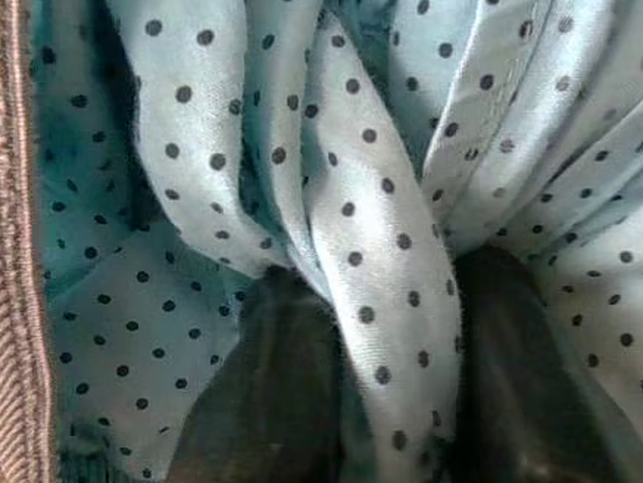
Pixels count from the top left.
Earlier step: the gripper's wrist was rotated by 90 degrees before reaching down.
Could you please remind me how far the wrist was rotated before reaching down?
The wrist was rotated by 90 degrees.
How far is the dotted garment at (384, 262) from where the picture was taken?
around 67 millimeters
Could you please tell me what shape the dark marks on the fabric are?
The dark marks on the fabric are round dots.
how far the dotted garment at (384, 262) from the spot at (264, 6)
around 33 millimeters
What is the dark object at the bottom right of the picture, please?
A dark gripper finger
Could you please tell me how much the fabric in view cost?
I'm sorry, but the photo can't tell me how much the fabric cost.
